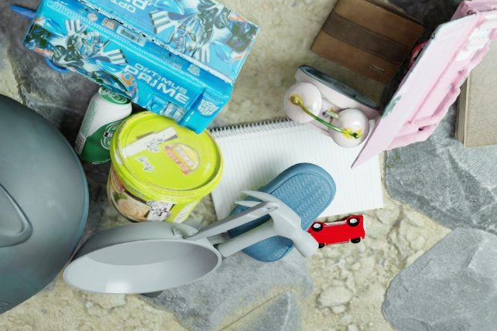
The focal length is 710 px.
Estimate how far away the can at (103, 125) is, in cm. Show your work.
Opposite edges: (116, 93), (84, 162)
True size across the view ≈ 10.0 cm
Size in the image = √((116 − 84)² + (162 − 93)²) = 76 px
Distance = focal length × true size / size in the image = 710 × 10.0 / 76 = 93.4 cm
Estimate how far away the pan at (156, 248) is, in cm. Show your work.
Opposite edges: (64, 280), (274, 207)
True size across the view ≈ 28.0 cm
Size in the image = √((274 − 64)² + (280 − 207)²) = 222 px
Distance = focal length × true size / size in the image = 710 × 28.0 / 222 = 89.5 cm
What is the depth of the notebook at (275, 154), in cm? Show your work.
Opposite edges: (211, 191), (382, 188)
True size across the view ≈ 24.6 cm
Size in the image = √((382 − 211)² + (191 − 188)²) = 171 px
Distance = focal length × true size / size in the image = 710 × 24.6 / 171 = 102.1 cm
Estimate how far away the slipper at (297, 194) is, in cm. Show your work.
Opposite edges: (320, 167), (245, 254)
True size across the view ≈ 16.3 cm
Size in the image = √((320 − 245)² + (254 − 167)²) = 115 px
Distance = focal length × true size / size in the image = 710 × 16.3 / 115 = 100.6 cm
